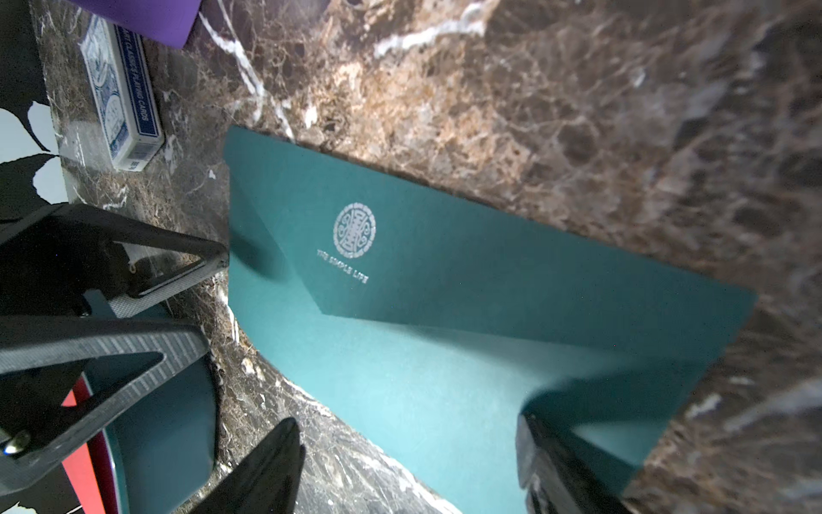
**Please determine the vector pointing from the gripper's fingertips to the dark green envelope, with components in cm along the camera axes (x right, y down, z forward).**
(1.1, -3.4, 1.1)

